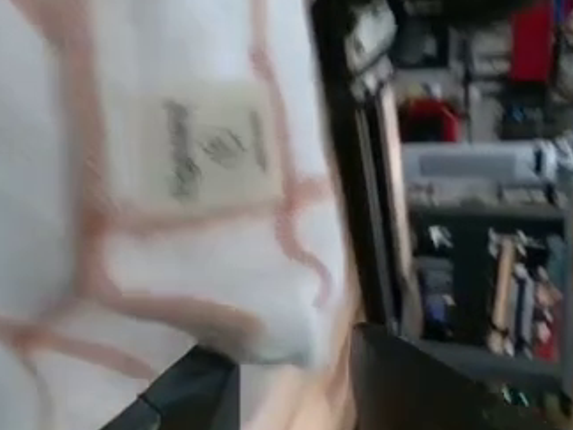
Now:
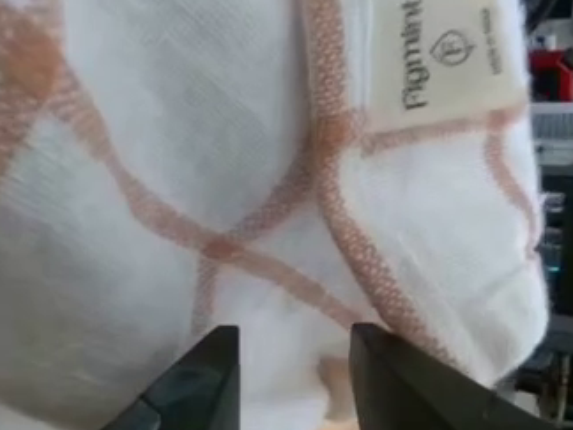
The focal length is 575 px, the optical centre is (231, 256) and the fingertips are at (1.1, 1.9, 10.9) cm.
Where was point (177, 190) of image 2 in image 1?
out of view
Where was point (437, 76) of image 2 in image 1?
[208, 171]
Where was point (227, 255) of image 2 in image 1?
[35, 341]
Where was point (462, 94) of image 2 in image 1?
[234, 186]
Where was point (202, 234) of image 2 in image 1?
[8, 324]
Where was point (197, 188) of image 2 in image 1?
out of view
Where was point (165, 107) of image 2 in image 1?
out of view
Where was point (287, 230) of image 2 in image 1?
[82, 312]
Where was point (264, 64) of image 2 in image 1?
[47, 166]
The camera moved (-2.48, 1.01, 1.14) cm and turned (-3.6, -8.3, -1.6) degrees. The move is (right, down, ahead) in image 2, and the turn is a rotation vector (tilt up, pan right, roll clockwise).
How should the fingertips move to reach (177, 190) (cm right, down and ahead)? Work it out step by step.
In image 1: out of view, so can't triangulate
Depth ≈ 9.5 cm
Right of the camera = (x - centre x) · depth / focal length = (177 - 231) · 9.5 / 575 = -0.9 cm
Down from the camera = (y - centre y) · depth / focal length = (190 - 256) · 9.5 / 575 = -1.1 cm
From the fingertips = (right, down, depth) - fingertips = (-0.9, -1.1, 9.5) - (1.1, 1.9, 10.9) = (-2.0, -3.0, -1.4) cm
Would closing now pinch that exact spot? no
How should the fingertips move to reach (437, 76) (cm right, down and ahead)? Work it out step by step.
In image 1: (208, 171)
Lens distortion: small
Corrected for the turn = (208, 171) rotated by (3.6, 8.3, 1.6) degrees = (295, 134)
Shift in x = 295 - 437 = -142 px
Pixels from centre = 295 - 231 = 64 px
Depth = (focal length · move right - pixels from centre · move ahead) / shift = (575 · (-2.48) - 64 · 1.14) / (-142) = (-1426 - 72.96) / (-142) = -1498.96 / (-142) = 10.6 cm
Right of the camera = (x - centre x) · depth / focal length = (437 - 231) · 10.6 / 575 = 3.8 cm
Down from the camera = (y - centre y) · depth / focal length = (76 - 256) · 10.6 / 575 = -3.3 cm
From the fingertips = (right, down, depth) - fingertips = (3.8, -3.3, 10.6) - (1.1, 1.9, 10.9) = (2.7, -5.2, -0.3) cm
Would closing now pinch that exact spot? no
